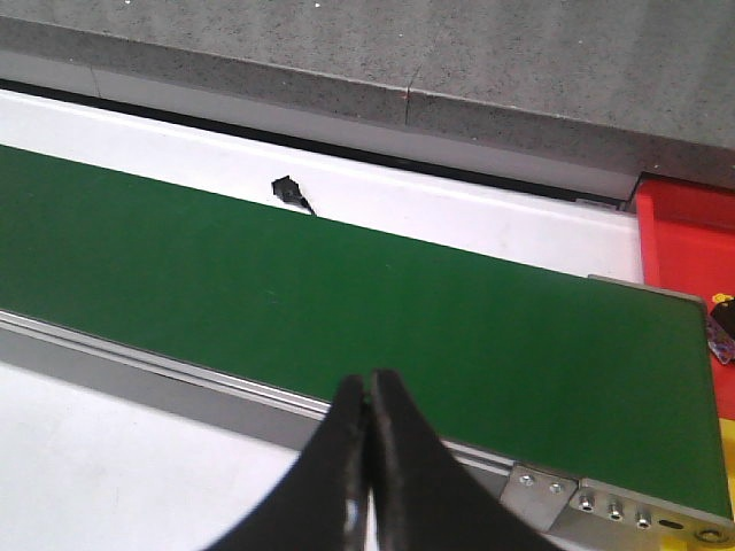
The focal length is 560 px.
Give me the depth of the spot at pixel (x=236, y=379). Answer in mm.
331 mm

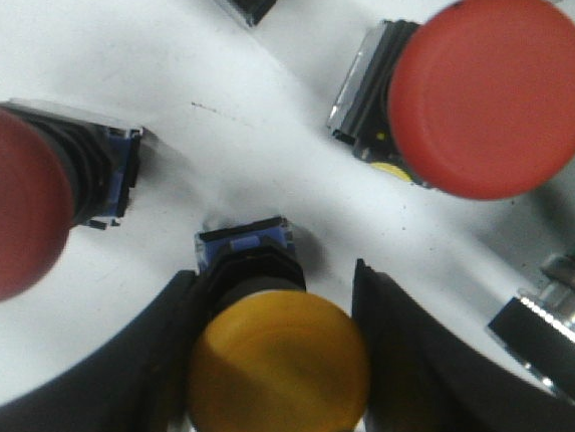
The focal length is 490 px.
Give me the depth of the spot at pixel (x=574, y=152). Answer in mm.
95 mm

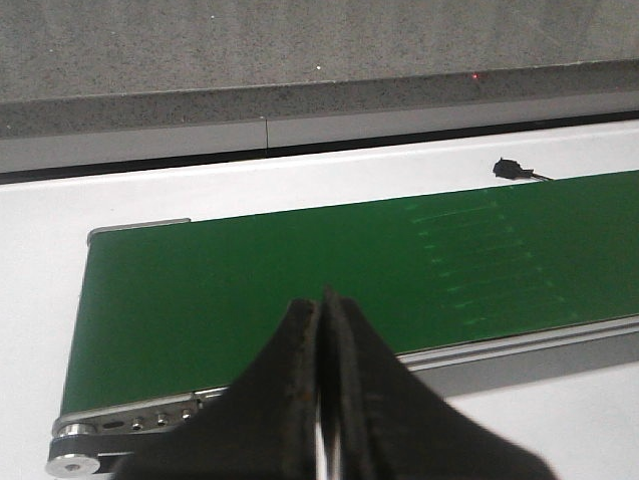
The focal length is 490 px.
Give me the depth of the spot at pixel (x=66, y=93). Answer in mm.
483 mm

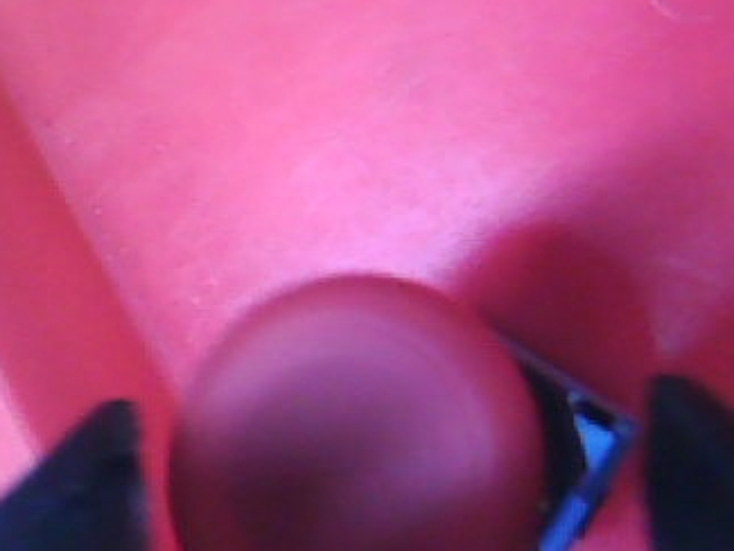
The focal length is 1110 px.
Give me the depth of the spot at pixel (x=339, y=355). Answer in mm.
111 mm

